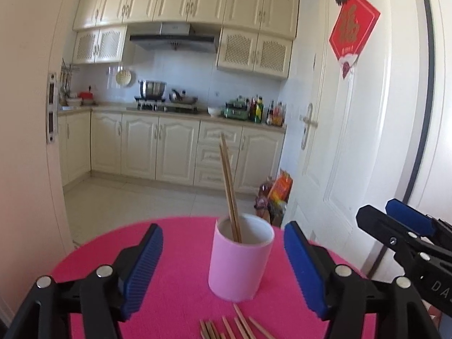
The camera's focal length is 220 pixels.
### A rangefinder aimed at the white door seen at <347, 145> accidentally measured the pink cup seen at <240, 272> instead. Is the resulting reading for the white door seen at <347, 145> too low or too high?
too low

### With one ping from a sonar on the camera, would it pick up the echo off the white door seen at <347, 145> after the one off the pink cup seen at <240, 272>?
yes

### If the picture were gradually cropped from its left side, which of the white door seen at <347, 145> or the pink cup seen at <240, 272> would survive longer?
the white door

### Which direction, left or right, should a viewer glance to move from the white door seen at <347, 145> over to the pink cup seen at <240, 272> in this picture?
left

